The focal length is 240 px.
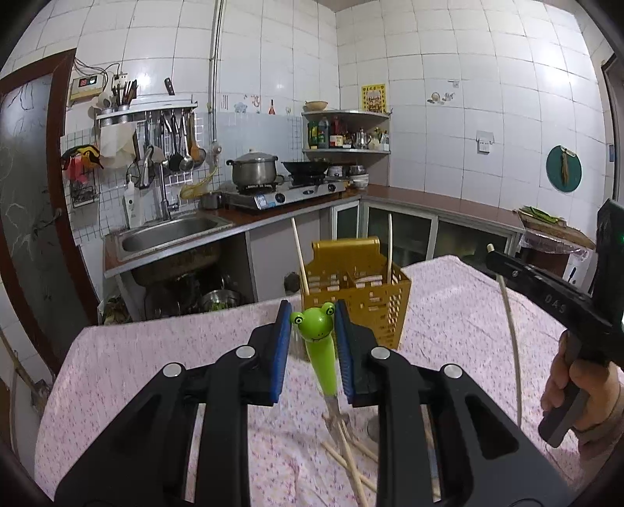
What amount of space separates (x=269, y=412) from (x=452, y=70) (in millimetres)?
2230

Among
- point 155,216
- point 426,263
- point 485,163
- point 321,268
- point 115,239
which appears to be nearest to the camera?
point 321,268

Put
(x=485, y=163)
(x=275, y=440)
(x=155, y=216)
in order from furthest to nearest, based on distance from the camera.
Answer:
(x=485, y=163) → (x=155, y=216) → (x=275, y=440)

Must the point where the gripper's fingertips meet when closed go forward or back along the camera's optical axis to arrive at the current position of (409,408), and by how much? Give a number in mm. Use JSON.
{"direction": "back", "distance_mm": 81}

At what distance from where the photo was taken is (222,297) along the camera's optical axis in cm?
120.6

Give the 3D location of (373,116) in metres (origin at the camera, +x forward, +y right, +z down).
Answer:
(1.774, 0.526, -1.112)

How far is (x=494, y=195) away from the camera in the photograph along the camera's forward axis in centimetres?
141.8

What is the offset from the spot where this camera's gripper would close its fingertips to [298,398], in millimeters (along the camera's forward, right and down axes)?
(149, -17, 166)

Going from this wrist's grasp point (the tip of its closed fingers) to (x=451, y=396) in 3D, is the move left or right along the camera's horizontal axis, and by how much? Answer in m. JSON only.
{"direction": "right", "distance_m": 0.040}

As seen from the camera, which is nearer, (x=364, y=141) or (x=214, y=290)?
(x=214, y=290)

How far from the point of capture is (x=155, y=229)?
994 millimetres

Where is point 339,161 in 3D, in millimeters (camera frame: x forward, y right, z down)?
(2061, 248, -783)

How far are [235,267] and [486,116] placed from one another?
2.01 meters

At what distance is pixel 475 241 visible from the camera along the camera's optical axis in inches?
47.43

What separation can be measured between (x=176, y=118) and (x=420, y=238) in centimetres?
162.4

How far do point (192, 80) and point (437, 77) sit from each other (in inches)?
70.72

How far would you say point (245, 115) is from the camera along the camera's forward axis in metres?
1.42

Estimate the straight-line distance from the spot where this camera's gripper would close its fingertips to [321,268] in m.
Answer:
0.24

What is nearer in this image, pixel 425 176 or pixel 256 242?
pixel 256 242

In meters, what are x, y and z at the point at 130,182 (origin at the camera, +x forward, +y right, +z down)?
(0.965, -0.947, -0.346)

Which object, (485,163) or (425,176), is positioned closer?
(485,163)

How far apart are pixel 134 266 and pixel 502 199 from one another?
7.278ft

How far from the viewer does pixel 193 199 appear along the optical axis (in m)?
1.30

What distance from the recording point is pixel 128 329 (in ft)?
1.23

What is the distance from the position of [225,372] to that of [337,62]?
8.742 ft

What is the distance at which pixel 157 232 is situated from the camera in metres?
0.98

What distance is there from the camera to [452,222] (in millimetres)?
1218
